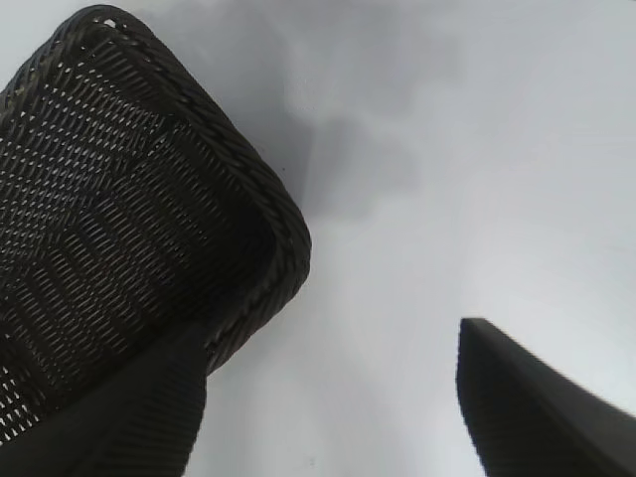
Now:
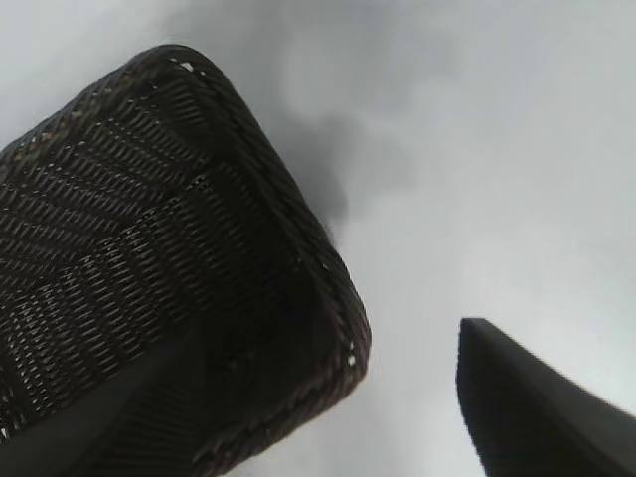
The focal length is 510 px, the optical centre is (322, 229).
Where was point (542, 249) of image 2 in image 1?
[558, 246]
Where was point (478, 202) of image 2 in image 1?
[493, 198]
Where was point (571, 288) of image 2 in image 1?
[588, 285]
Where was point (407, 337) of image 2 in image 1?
[422, 333]
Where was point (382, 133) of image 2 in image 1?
[396, 130]
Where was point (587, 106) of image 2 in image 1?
[604, 102]
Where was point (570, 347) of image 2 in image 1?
[587, 344]
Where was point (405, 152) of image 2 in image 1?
[420, 149]
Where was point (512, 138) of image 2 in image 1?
[527, 134]
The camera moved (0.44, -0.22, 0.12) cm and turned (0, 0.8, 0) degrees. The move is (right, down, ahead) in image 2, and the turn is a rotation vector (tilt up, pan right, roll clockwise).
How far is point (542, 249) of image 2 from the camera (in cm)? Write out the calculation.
Same point in image 1: (558, 246)
Lens distortion: small
With the camera's turn undone = (558, 246) rotated by (0, -0.8, 0) degrees = (549, 246)
Disparity in x = 549 - 542 = 7 px, too small to triangulate
Depth ≈ 28.7 cm
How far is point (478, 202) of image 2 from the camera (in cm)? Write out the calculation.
Same point in image 1: (493, 198)
Lens distortion: small
With the camera's turn undone = (493, 198) rotated by (0, -0.8, 0) degrees = (485, 198)
Disparity in x = 485 - 478 = 7 px, too small to triangulate
Depth ≈ 29.6 cm
